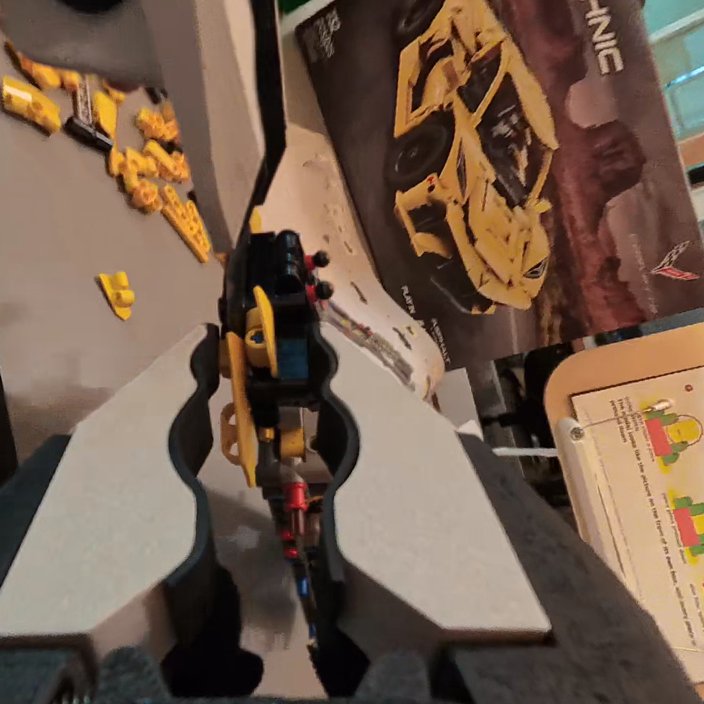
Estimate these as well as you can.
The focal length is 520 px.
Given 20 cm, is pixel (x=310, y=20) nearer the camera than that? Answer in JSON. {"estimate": false}
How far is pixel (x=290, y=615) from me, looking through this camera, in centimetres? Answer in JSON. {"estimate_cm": 29.7}
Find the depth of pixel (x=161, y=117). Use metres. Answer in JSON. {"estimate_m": 0.314}
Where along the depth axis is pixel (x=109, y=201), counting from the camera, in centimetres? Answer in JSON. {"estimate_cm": 26.0}
